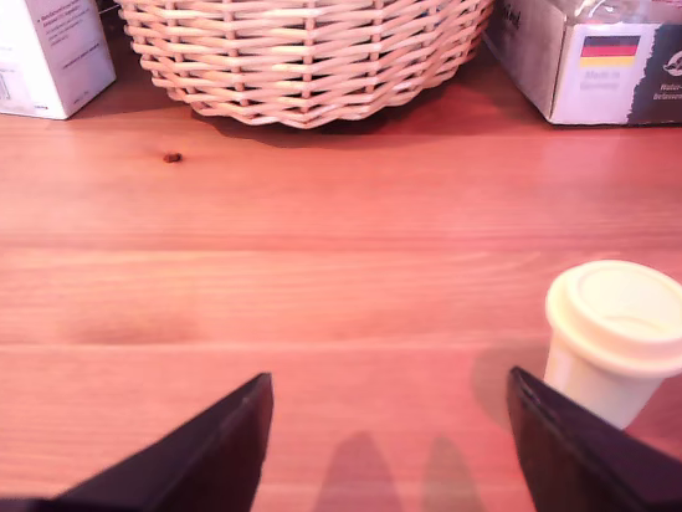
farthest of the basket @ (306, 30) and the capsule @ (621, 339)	The basket.
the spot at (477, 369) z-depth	17.5 cm.
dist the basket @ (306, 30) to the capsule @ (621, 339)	17.7 cm.
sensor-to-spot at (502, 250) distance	22.0 cm.
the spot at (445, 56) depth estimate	29.4 cm.
